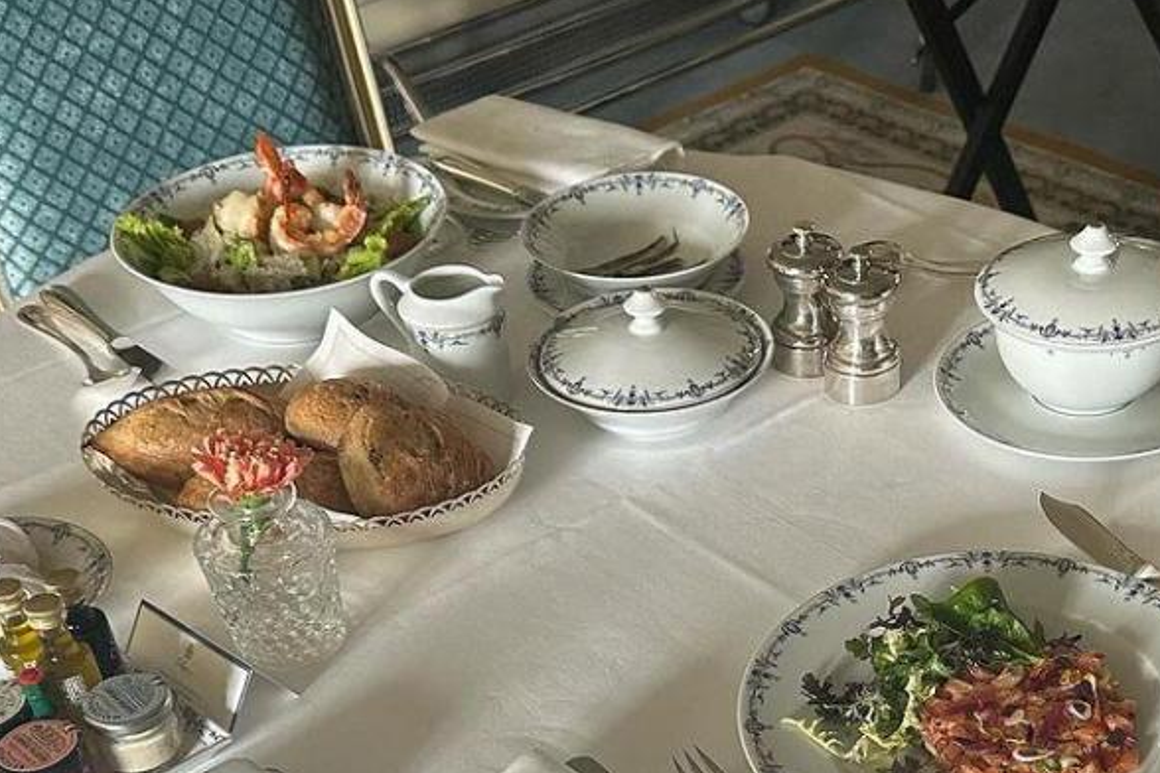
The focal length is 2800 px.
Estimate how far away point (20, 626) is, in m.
1.52
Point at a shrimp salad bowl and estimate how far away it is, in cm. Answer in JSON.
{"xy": [279, 235], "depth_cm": 188.0}
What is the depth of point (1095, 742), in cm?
144.9
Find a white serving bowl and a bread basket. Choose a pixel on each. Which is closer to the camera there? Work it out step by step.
White serving bowl: at (290, 302), depth ≈ 184.2 cm
Bread basket: at (342, 523), depth ≈ 164.4 cm
Comparison: 164.4 < 184.2
Answer: bread basket
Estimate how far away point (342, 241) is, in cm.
188.7
